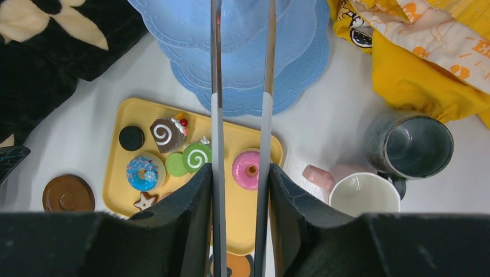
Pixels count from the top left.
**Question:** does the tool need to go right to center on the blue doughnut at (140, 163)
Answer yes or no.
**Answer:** no

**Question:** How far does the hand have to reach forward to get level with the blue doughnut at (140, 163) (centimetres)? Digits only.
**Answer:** 15.7

